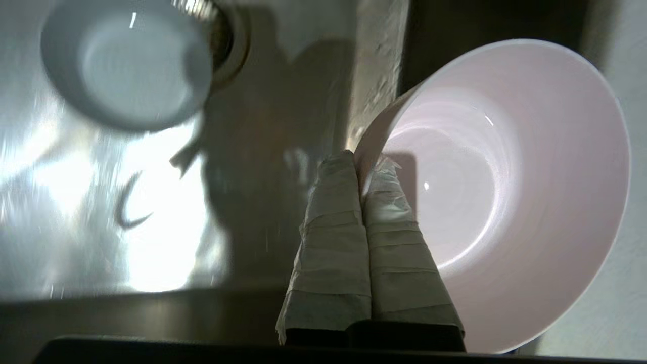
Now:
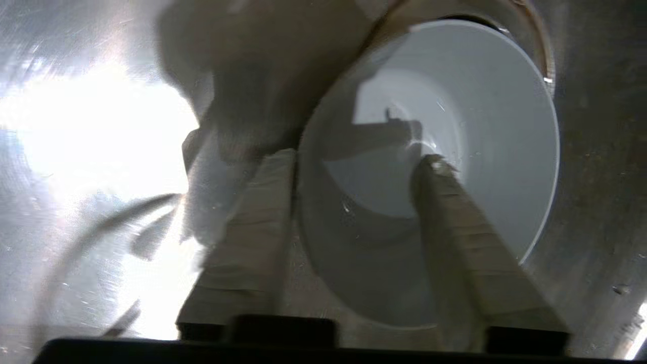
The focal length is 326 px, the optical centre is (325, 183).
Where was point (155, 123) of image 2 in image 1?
out of view
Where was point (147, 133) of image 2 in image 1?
out of view
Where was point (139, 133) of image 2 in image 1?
out of view
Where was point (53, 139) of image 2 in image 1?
out of view
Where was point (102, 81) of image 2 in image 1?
out of view
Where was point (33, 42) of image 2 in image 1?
out of view
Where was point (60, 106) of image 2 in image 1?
out of view
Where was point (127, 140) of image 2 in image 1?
out of view
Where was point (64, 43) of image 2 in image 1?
out of view
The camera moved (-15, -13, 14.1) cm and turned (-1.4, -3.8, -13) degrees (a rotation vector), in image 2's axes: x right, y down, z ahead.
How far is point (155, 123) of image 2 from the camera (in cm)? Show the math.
Match in image 1: out of view, so can't triangulate
Depth ≈ 13.3 cm
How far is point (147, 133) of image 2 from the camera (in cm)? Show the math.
Match in image 1: out of view, so can't triangulate
Depth ≈ 13.3 cm
